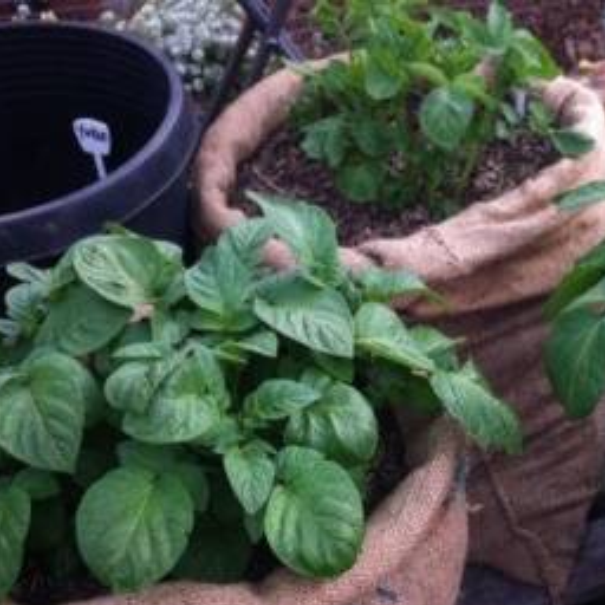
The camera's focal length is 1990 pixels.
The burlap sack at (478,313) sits 184.3 centimeters from the camera.
